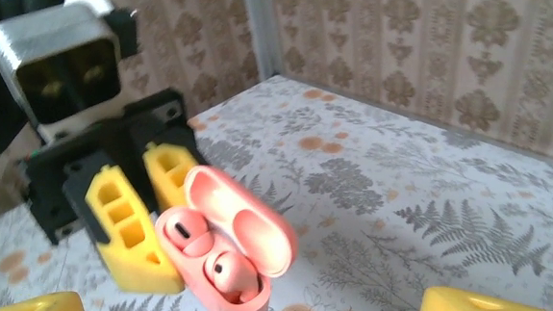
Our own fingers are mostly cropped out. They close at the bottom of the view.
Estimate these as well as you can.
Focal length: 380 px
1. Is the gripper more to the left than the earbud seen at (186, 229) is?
no
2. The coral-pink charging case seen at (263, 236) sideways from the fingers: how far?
right: 0.005 m
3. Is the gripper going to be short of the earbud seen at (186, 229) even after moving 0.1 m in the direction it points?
no
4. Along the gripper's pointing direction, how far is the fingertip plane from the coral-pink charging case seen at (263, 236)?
0.049 m
